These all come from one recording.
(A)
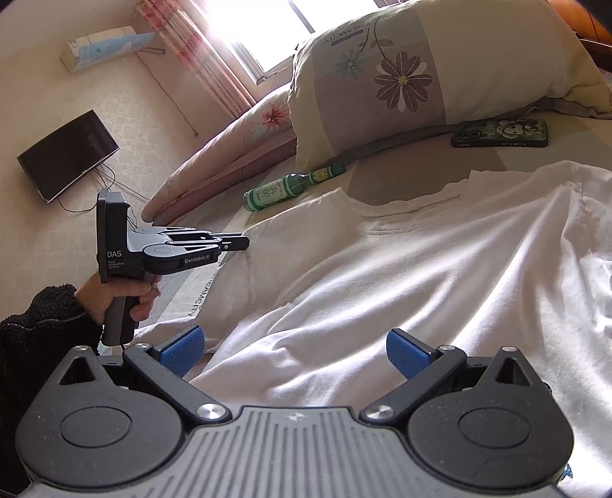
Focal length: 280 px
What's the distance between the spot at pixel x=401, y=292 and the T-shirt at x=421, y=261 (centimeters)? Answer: 4.0
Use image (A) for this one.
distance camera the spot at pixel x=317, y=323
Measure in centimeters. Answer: 25.5
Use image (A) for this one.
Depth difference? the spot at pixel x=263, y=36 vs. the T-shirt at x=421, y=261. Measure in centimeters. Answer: 178.5
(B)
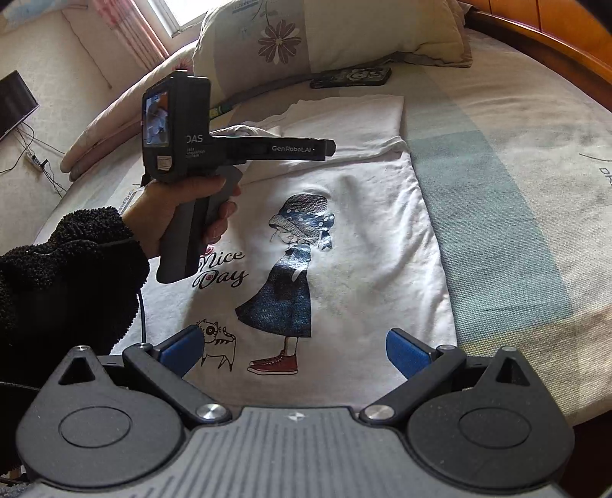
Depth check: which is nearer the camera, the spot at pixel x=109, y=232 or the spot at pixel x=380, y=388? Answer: spot at pixel x=380, y=388
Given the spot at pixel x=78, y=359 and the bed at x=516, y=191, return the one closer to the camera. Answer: spot at pixel x=78, y=359
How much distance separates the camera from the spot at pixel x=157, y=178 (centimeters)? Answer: 21.5
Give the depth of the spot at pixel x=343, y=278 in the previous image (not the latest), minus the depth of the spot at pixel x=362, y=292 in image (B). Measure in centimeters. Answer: 7.5
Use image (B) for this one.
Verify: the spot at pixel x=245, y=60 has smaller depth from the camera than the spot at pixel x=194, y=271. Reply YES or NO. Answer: NO
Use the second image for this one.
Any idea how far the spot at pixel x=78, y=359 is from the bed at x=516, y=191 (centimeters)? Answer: 31.2
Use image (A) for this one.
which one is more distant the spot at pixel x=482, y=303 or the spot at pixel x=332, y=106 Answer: spot at pixel x=332, y=106
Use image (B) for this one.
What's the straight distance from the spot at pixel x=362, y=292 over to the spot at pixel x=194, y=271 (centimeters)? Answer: 16.3
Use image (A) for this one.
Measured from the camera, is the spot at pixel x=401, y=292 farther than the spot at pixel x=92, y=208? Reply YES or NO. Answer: NO
